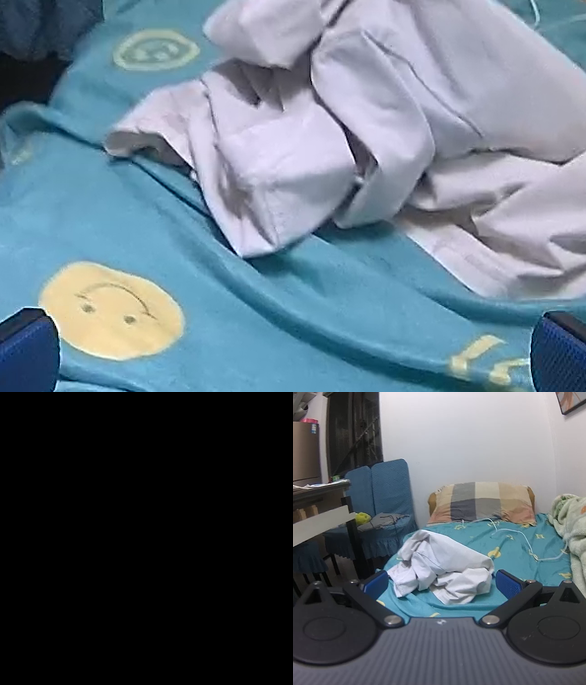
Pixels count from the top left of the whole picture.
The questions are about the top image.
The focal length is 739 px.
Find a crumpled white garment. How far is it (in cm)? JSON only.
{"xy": [409, 125], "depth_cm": 40.2}
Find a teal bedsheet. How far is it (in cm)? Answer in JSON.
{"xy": [291, 343], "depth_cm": 33.9}
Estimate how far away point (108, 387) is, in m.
0.278
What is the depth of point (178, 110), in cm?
48.9
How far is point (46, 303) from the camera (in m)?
0.336
